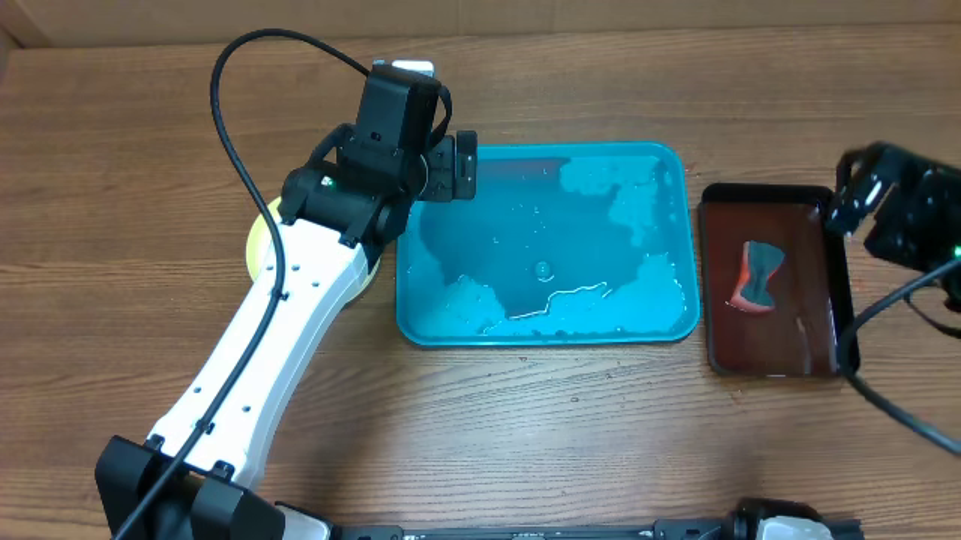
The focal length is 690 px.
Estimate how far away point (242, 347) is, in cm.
44.0
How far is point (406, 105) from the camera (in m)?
0.53
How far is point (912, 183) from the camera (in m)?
0.43
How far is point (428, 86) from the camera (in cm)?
54.3
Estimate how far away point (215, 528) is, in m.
0.39
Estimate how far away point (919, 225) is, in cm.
44.3
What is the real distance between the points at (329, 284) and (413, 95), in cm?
16.8
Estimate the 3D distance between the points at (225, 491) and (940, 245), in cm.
45.3
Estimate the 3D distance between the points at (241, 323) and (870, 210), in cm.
42.7
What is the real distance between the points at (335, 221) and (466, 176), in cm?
22.9
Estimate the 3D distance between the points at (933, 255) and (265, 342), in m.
0.43
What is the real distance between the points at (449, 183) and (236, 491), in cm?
36.6
